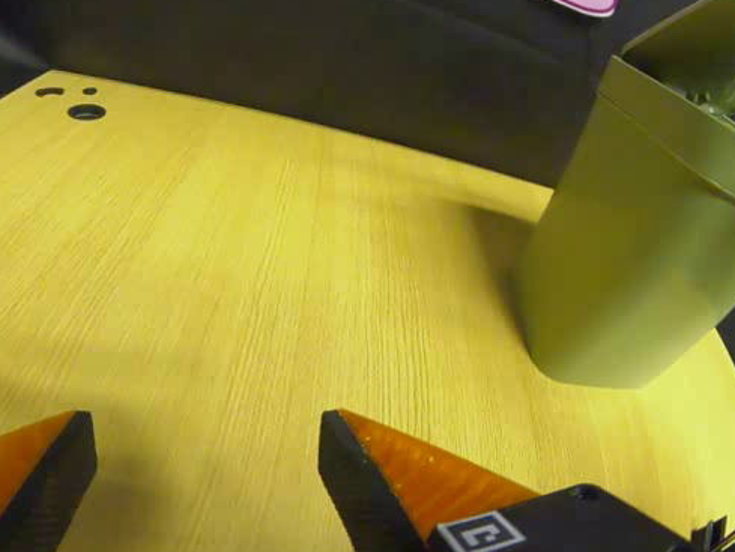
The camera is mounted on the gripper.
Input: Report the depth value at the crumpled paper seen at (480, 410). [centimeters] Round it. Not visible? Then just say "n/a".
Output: n/a
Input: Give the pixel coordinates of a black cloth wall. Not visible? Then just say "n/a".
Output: (203, 0)
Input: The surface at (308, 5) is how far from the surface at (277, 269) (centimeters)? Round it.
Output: 37 centimetres
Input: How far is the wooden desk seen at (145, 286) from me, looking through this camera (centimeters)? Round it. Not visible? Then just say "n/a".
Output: 36 centimetres
